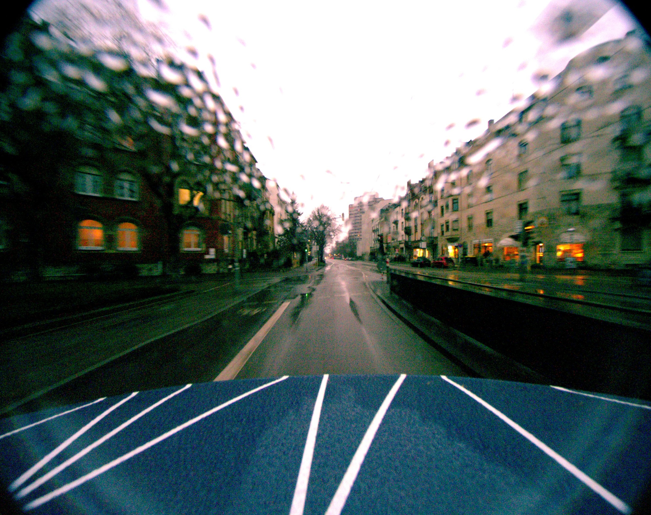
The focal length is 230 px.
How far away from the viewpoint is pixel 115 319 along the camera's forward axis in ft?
20.4

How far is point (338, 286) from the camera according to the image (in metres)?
13.2

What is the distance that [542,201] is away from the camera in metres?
22.9

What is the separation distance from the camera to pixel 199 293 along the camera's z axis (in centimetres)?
1132

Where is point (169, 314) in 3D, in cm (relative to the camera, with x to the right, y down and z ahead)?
(-492, 169, 717)

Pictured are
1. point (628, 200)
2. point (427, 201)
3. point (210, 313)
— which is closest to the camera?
point (210, 313)

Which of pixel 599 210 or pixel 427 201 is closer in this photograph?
pixel 599 210

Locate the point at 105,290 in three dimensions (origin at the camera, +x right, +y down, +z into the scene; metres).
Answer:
(-6.98, 0.94, 7.19)

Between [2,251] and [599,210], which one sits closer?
[2,251]

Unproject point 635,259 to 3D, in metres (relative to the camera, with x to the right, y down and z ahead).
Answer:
(26.29, -0.01, 19.45)

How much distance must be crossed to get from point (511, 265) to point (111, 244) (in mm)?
27689

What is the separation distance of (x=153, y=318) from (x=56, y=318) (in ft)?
6.07

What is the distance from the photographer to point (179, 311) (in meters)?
7.55

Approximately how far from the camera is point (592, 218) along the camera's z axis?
20.8 metres

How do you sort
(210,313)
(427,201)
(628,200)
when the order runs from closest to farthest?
(210,313)
(628,200)
(427,201)

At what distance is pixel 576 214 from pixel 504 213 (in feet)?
22.0

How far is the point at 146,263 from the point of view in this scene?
737 inches

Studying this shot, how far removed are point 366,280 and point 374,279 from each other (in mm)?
939

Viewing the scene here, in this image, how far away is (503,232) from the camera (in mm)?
27907

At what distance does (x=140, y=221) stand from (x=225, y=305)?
15.9 m

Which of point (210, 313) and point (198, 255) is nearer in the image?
point (210, 313)

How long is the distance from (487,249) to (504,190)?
9.63m

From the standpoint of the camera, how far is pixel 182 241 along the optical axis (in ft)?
65.8
